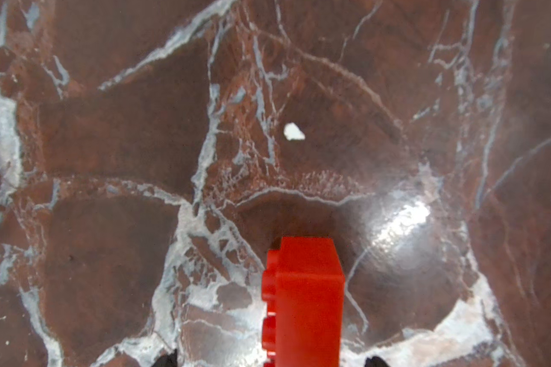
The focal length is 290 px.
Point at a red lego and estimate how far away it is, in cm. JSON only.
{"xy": [303, 280], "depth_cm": 8.1}
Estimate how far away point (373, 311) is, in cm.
11.4
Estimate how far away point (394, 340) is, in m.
0.116
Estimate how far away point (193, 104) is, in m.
0.105
